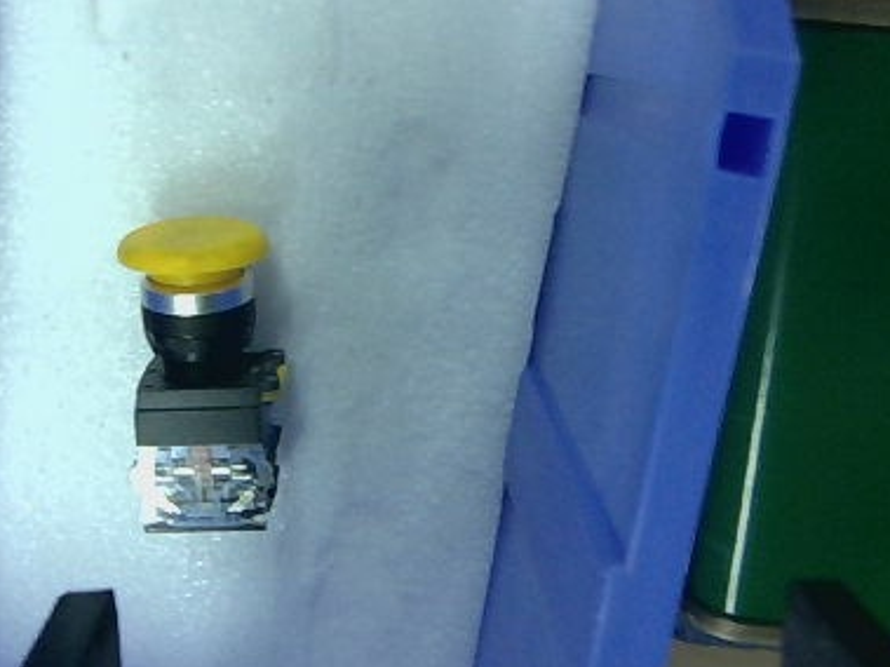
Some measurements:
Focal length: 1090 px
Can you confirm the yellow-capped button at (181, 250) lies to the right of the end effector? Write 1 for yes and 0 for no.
0
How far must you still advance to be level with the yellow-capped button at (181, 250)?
approx. 11.1 centimeters
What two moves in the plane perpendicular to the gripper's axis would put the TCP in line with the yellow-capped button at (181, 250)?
left: 5.7 centimeters; up: 3.9 centimeters
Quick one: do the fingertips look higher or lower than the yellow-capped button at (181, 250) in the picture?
lower
